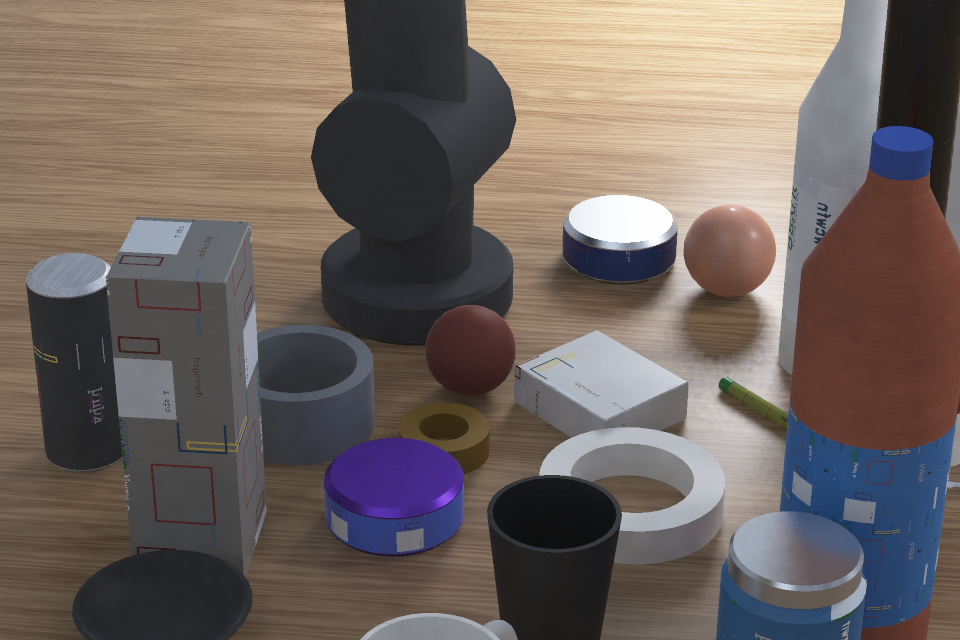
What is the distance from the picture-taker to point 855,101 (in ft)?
4.480

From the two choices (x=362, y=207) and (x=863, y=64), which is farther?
(x=362, y=207)

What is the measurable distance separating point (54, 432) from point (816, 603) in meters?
0.522

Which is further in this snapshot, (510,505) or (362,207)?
(362,207)

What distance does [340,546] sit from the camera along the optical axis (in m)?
1.299

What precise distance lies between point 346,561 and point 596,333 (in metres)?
0.274

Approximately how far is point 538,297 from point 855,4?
342 millimetres

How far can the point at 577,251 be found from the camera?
5.196 feet

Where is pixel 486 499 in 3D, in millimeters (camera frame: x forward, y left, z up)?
(1343, -4, -112)

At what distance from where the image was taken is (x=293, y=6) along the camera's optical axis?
2.059 m

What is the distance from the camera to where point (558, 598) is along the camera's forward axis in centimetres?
114.3

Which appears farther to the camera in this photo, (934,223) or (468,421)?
(468,421)

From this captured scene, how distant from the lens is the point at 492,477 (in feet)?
4.476

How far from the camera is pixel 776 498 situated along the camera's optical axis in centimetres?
134.5

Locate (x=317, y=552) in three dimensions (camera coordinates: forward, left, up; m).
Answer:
(1.294, 0.098, -0.140)

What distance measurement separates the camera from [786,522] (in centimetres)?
111.4

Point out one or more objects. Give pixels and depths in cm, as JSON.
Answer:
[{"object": "jar", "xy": [792, 580], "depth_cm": 107.1}]

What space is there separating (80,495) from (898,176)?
0.565m
